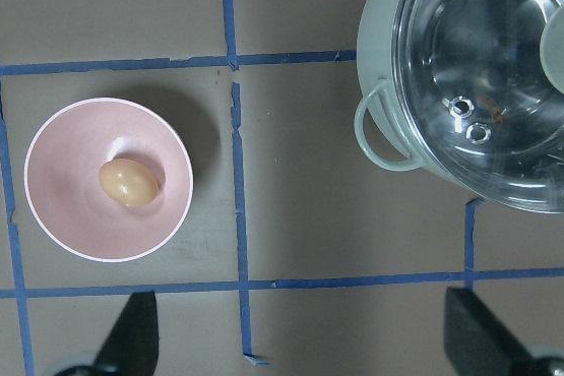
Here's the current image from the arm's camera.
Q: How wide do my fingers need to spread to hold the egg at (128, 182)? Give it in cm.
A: 5.6 cm
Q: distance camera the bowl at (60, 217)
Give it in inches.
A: 17.4 in
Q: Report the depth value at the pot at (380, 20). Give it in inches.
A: 14.8 in
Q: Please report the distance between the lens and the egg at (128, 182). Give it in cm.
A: 44.8 cm
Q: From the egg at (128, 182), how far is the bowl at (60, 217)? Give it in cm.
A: 7.1 cm
